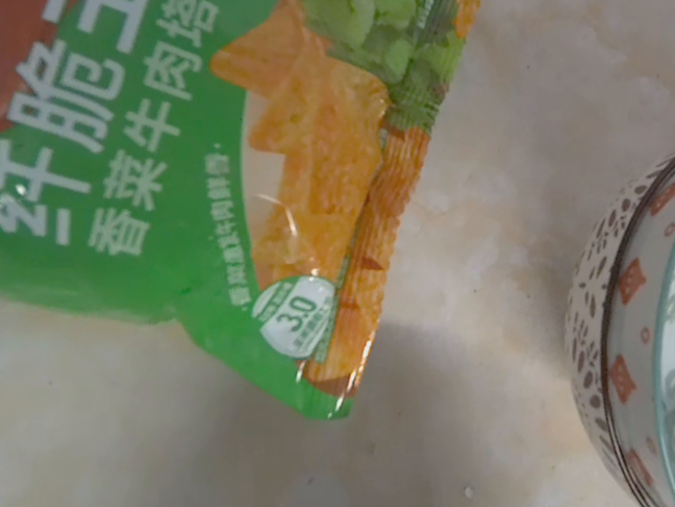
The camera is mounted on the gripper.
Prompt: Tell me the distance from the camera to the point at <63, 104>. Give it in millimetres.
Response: 146mm

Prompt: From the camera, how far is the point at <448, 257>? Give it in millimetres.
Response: 218mm

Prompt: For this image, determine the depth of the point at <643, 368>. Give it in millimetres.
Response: 153mm

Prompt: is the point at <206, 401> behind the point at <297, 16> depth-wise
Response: Yes

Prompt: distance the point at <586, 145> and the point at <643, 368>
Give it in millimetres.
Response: 101mm

